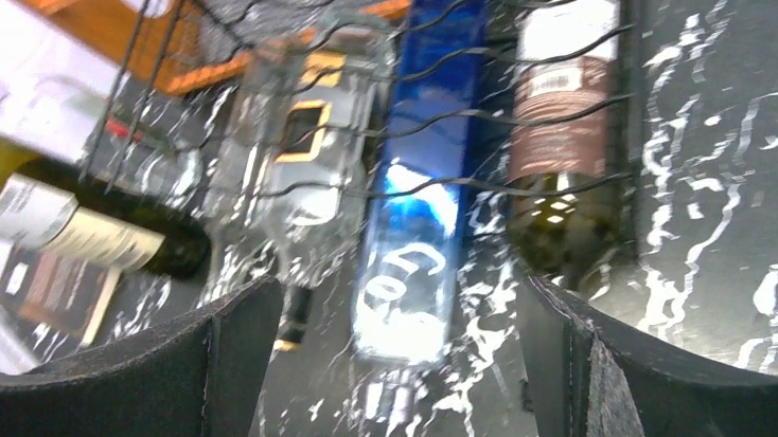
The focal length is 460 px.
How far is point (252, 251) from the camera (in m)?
0.397
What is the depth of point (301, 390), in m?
0.375
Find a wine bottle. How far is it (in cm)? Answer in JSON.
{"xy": [58, 214], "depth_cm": 34.2}
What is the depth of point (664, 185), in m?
0.315
